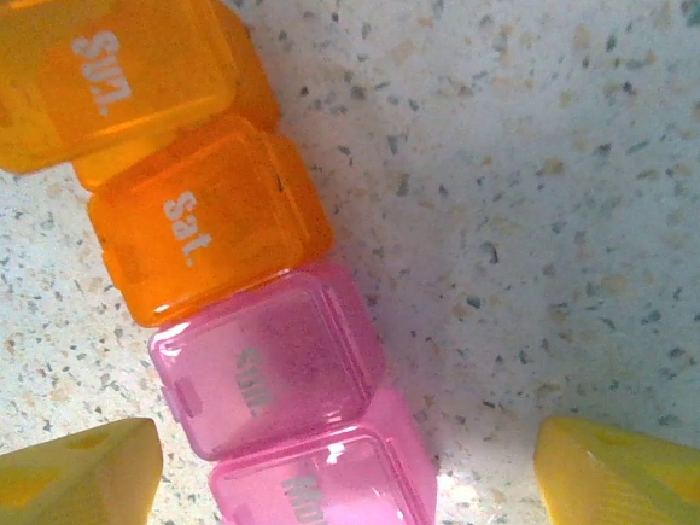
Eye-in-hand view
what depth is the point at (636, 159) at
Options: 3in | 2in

3in

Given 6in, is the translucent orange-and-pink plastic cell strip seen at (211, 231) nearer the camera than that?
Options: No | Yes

Yes

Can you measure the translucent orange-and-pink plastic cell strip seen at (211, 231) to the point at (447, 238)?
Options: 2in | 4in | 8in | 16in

2in

